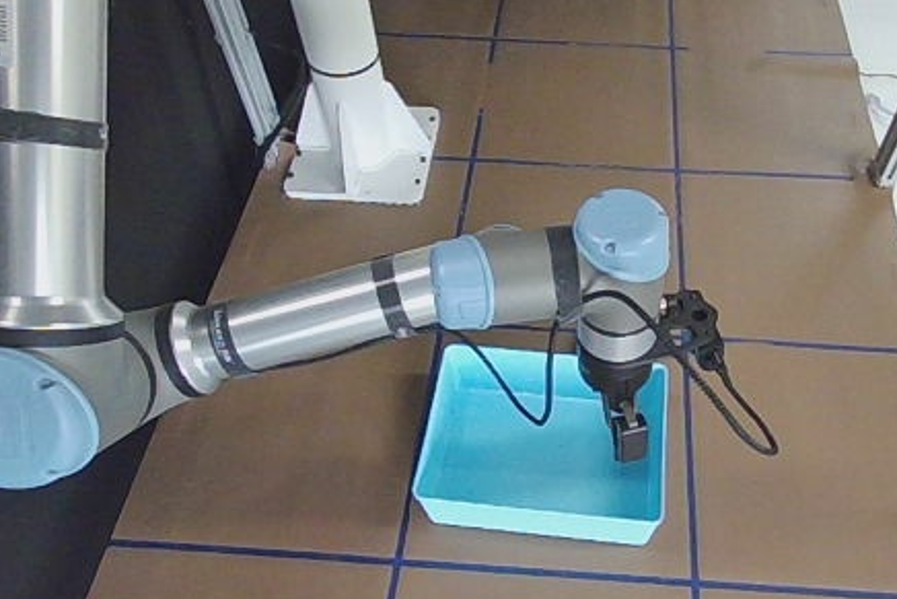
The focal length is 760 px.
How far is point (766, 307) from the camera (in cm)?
127.5
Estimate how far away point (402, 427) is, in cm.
114.3
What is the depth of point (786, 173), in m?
1.458
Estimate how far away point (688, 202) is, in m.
1.416
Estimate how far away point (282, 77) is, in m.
1.368
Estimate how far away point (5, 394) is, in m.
0.556
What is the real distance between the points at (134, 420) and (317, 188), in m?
0.831
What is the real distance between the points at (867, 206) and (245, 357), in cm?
114.9
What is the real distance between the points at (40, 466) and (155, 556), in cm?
51.2
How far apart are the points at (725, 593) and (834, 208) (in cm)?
77.3
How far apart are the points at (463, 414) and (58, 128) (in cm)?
68.0
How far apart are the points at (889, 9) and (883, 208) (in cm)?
88.6
